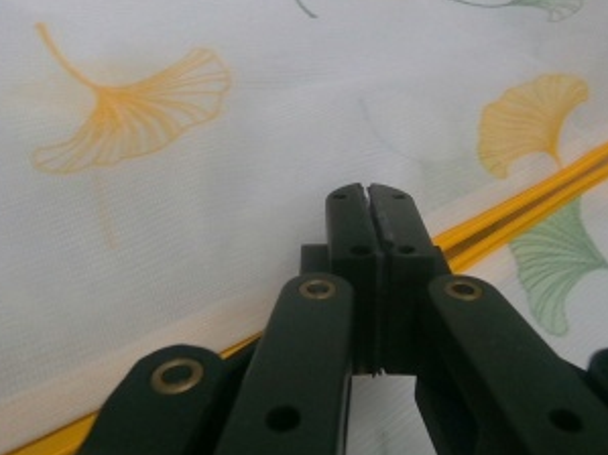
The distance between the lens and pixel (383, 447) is 0.091m.
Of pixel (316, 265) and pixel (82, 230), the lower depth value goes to pixel (316, 265).
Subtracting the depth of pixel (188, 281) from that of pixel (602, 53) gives 0.090m.
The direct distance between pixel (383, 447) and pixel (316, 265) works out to 0.042m.
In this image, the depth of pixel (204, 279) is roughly 0.105m.
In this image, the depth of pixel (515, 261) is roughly 0.131m.
